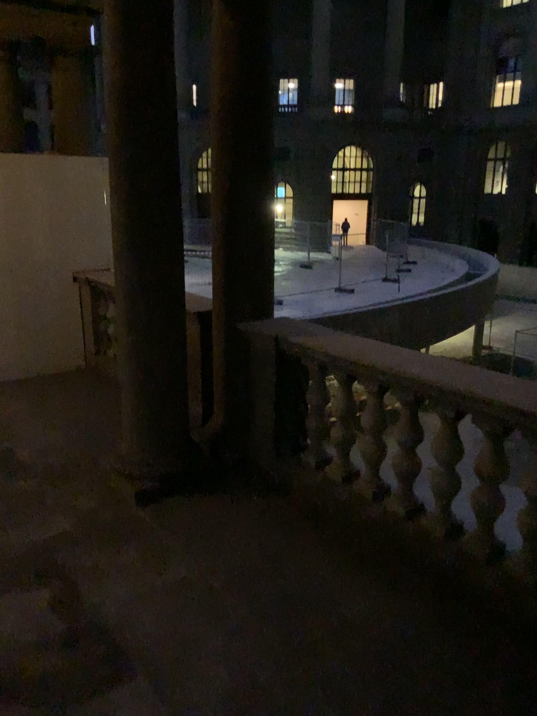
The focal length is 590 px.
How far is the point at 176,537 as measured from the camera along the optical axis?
3158 millimetres

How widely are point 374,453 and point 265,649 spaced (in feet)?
3.65

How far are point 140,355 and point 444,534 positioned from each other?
6.21 ft

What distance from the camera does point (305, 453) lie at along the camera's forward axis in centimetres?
352

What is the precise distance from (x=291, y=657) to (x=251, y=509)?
114 centimetres

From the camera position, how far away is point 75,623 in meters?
2.51

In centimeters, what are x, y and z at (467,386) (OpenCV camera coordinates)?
(84, 15, 248)

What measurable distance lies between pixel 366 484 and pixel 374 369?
656mm

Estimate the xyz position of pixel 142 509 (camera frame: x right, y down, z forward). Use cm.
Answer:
(-72, 92, 343)

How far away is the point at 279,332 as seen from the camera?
3.46 meters

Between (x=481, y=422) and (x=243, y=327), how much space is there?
1712 mm

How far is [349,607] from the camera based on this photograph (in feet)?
8.63

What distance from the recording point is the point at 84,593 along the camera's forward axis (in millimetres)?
2707

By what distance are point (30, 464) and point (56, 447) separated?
0.25 metres

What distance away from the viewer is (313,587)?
2.76 m

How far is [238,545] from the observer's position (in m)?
3.09

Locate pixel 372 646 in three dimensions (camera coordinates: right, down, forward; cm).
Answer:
(42, 120, 240)

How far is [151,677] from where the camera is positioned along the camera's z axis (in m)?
2.25
